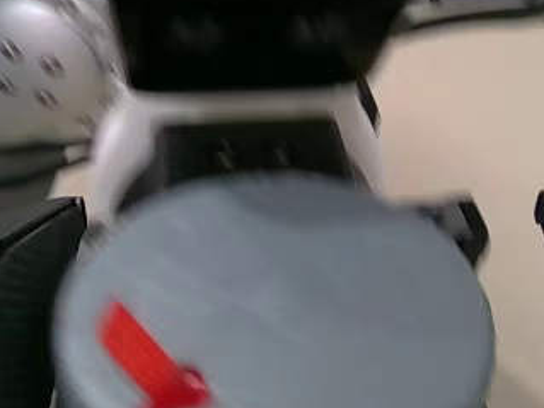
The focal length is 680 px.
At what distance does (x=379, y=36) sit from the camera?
0.330 ft

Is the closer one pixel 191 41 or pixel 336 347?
pixel 336 347

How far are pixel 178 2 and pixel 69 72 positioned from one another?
121mm

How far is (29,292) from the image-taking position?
7.8 centimetres

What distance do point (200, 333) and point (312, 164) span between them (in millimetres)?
51

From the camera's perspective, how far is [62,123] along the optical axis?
8.33 inches

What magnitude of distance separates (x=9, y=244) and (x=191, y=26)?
3.7cm

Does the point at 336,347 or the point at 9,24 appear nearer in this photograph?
the point at 336,347

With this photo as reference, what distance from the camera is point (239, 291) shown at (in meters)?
0.073

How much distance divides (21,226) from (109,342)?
0.071 ft

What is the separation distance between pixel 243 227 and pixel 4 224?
2.9cm

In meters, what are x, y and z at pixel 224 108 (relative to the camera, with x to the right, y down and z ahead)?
(-0.009, -0.017, 0.120)

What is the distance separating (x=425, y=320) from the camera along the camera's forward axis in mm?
71

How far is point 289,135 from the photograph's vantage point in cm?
11.9

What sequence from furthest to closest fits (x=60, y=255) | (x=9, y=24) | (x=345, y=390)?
1. (x=9, y=24)
2. (x=60, y=255)
3. (x=345, y=390)

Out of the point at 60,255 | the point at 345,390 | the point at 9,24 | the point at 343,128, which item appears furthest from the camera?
the point at 9,24

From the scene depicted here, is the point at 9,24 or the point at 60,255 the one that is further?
the point at 9,24

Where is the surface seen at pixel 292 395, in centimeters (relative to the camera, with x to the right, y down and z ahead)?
(0.2, 1.8, 6.4)

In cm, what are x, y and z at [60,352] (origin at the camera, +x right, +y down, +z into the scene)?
(-2.1, 1.5, 6.9)

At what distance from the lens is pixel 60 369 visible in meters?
0.068

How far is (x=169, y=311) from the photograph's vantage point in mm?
71

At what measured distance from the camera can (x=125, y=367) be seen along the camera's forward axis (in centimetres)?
6.6
